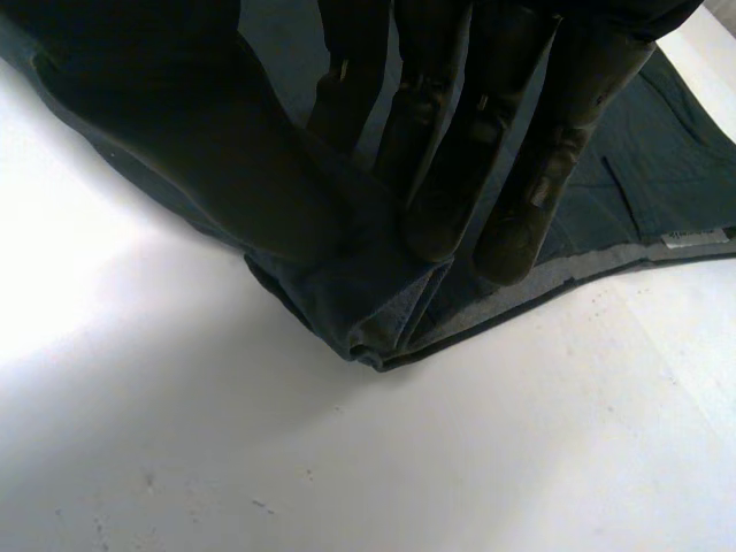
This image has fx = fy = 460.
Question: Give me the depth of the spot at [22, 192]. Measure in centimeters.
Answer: 14.5 cm

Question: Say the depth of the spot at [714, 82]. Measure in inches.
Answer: 18.5 in

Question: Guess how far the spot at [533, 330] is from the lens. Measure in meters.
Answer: 0.200 m

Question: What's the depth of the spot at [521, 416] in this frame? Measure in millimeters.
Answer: 177 mm

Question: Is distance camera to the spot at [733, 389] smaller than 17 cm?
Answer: no

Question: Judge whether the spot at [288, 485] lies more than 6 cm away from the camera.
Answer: yes

